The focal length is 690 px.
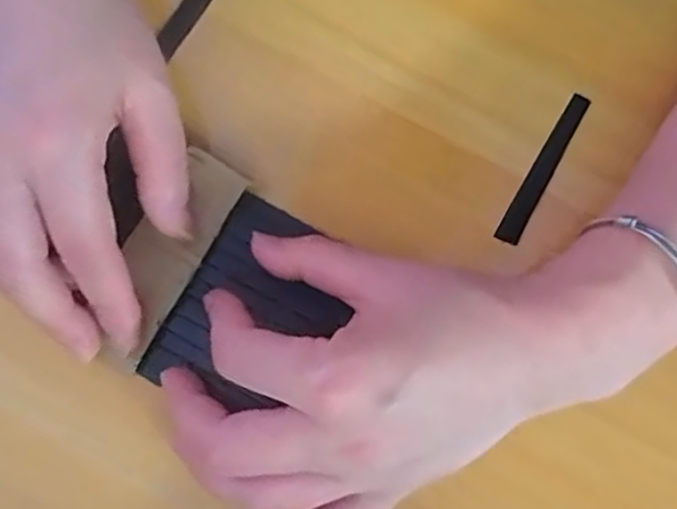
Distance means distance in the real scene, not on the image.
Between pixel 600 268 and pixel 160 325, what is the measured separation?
160 mm

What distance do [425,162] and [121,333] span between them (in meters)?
0.136

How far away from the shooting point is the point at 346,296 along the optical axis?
24.4 cm

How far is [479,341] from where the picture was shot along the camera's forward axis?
0.219 meters

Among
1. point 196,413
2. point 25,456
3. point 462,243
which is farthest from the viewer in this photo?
point 25,456

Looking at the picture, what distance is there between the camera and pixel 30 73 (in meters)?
0.229

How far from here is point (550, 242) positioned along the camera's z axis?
0.893ft

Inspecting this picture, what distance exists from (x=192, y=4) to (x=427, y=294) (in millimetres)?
163

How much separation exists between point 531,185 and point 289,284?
0.108 m

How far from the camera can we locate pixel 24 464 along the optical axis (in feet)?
1.123

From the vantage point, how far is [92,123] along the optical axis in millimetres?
225

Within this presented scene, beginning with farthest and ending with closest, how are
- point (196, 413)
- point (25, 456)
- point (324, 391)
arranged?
point (25, 456)
point (196, 413)
point (324, 391)

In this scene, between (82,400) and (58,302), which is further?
(82,400)

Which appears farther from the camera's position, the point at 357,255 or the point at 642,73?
the point at 642,73

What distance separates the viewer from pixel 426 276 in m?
0.235

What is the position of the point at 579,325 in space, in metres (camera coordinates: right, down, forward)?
(0.079, 0.023, 0.219)

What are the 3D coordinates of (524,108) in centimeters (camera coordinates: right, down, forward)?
(8.0, -6.3, 28.8)

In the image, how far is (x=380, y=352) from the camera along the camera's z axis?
214 millimetres

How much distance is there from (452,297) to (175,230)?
0.102 meters

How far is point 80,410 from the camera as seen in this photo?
355mm

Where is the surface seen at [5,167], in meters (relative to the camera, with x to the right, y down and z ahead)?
(-0.105, -0.028, 0.226)

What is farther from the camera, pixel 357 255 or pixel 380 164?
pixel 380 164

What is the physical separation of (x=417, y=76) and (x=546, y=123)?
5.9 centimetres
